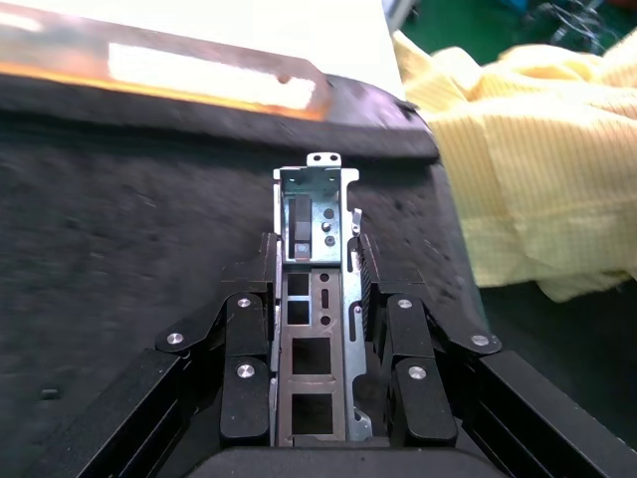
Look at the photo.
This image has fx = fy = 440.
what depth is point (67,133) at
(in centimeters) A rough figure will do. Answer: About 18 cm.
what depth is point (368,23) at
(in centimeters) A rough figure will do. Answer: About 30 cm.
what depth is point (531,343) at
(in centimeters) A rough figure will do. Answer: About 33 cm.
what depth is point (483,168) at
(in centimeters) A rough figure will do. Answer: About 31 cm.
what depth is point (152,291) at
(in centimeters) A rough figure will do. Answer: About 17 cm.
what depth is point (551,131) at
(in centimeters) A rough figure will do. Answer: About 30 cm.
